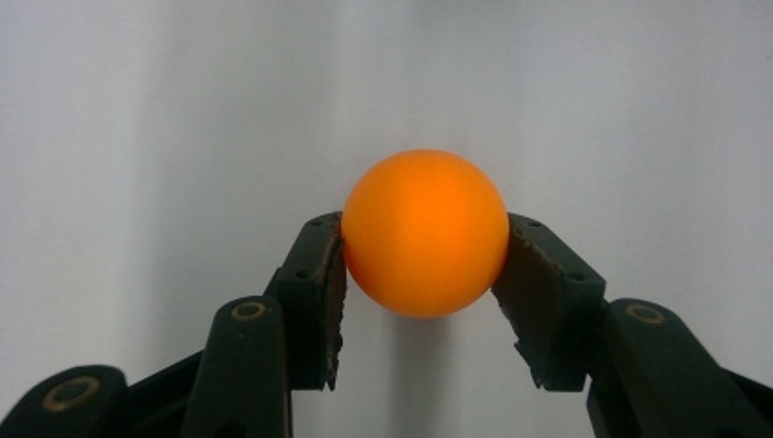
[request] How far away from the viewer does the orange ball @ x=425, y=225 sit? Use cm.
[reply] 7.2 cm
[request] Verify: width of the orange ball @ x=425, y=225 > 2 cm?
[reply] yes
